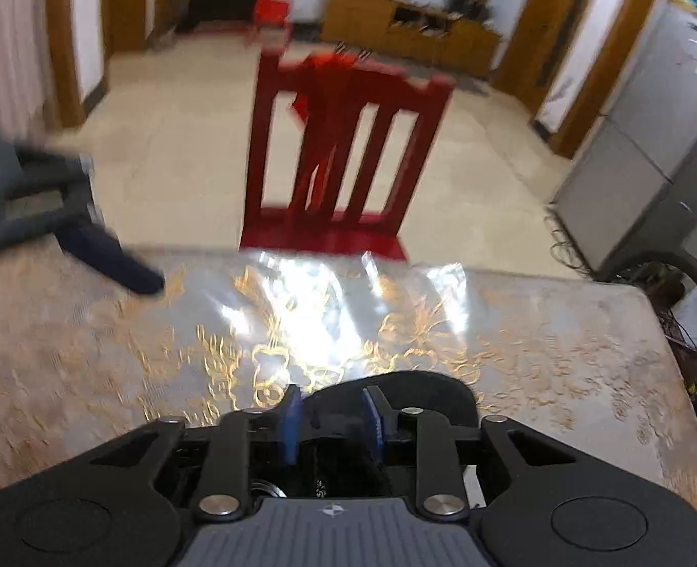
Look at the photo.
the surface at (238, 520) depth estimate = 5.1 cm
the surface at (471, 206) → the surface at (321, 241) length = 118.3 cm
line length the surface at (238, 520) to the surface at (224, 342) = 23.1 cm
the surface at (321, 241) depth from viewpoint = 82.2 cm
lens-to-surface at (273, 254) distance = 33.3 cm
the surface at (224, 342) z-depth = 27.0 cm
